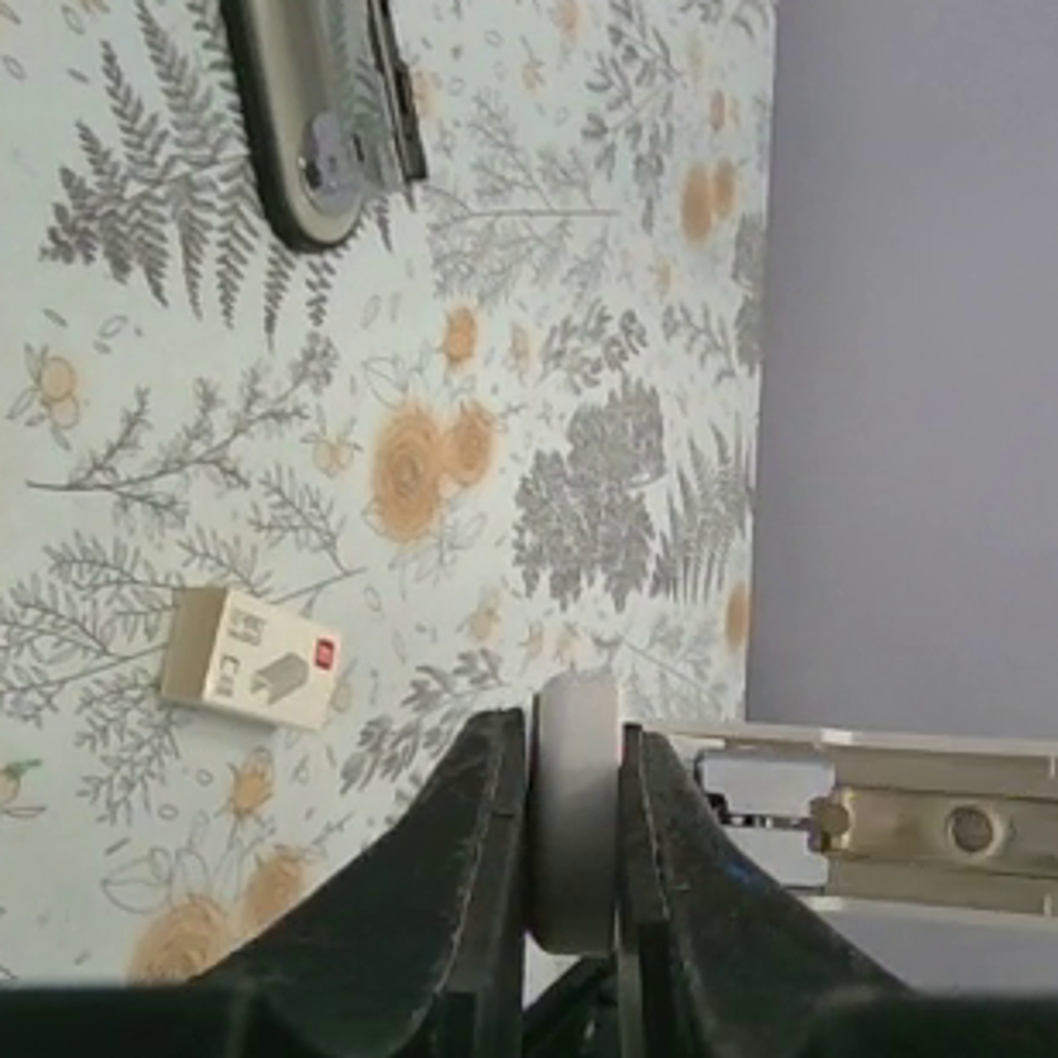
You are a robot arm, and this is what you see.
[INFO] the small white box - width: 3cm
